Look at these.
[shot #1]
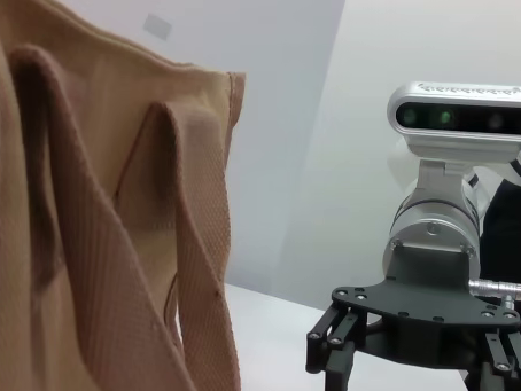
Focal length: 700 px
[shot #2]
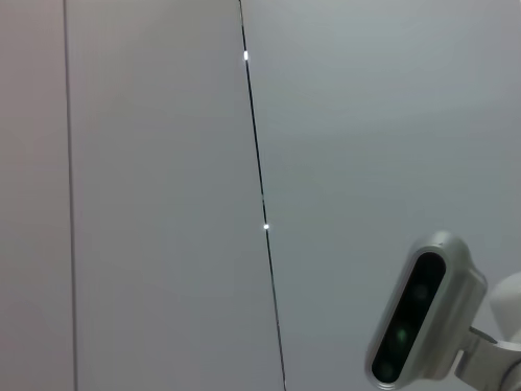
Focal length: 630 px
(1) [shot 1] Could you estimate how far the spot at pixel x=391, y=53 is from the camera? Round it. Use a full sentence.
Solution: Measured from the camera, the spot at pixel x=391, y=53 is 67 inches away.
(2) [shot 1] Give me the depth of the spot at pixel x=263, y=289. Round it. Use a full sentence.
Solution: The camera is separated from the spot at pixel x=263, y=289 by 34 inches.
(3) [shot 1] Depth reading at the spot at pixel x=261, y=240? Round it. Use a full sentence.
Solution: The z-distance from the camera to the spot at pixel x=261, y=240 is 34 inches.
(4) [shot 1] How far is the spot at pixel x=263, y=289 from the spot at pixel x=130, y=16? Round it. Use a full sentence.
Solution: A straight line from the spot at pixel x=263, y=289 to the spot at pixel x=130, y=16 would be 14 inches long.
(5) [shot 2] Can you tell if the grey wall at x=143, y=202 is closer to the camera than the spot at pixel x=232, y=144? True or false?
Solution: True
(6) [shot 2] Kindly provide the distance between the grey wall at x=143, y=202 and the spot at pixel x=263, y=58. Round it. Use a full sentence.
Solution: As the crow flies, the grey wall at x=143, y=202 to the spot at pixel x=263, y=58 is 16 inches.
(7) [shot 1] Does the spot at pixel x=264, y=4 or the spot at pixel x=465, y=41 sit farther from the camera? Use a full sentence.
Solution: As for the spot at pixel x=264, y=4 and the spot at pixel x=465, y=41, the farther away is the spot at pixel x=465, y=41.
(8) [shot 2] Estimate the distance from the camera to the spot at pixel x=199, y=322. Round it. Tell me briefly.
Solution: The spot at pixel x=199, y=322 sits 28 inches from the camera.
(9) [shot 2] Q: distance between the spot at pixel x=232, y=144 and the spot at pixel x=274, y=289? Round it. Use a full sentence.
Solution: The segment joining the spot at pixel x=232, y=144 and the spot at pixel x=274, y=289 has a length of 8 inches.
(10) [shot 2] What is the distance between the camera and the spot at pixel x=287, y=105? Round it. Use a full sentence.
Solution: The image puts the spot at pixel x=287, y=105 at a depth of 38 inches.
